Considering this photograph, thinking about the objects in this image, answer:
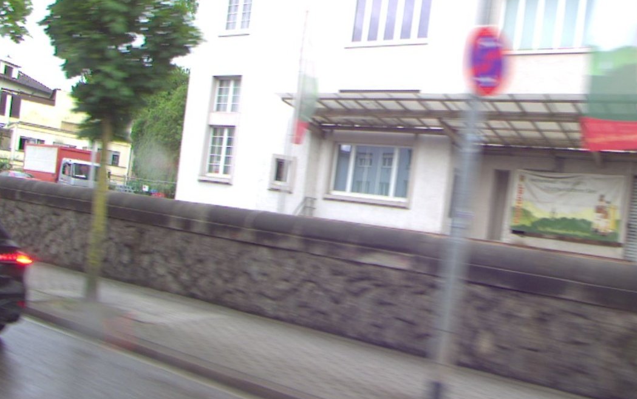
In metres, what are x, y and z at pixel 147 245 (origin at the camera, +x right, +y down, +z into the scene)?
(-2.90, 0.77, 10.73)

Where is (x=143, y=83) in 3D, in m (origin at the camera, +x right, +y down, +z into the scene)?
(-2.19, -1.40, 8.09)

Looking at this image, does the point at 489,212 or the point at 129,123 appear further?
the point at 489,212

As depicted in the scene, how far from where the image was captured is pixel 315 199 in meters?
22.9

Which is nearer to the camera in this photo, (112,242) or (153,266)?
(153,266)

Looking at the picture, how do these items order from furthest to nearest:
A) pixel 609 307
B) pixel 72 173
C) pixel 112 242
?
pixel 72 173 → pixel 112 242 → pixel 609 307

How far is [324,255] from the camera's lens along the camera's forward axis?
27.0ft

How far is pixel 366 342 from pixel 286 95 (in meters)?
14.1

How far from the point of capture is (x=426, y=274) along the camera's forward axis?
23.7 ft

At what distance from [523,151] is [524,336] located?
547 inches

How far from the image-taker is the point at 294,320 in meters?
8.49

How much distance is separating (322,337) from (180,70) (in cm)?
394

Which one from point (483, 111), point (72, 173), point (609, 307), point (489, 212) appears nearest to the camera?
point (483, 111)

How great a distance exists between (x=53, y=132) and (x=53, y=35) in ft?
205

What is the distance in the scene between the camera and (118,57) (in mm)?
8518

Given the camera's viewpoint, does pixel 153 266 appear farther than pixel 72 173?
No

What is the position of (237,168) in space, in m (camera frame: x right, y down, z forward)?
(-2.93, -1.07, 22.96)

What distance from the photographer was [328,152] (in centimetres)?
2277

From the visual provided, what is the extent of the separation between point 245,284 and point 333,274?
5.66 feet

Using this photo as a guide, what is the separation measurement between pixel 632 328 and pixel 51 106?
240 ft

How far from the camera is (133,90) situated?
8291 mm

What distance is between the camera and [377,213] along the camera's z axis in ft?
69.4

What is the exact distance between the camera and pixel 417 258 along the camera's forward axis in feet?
24.0
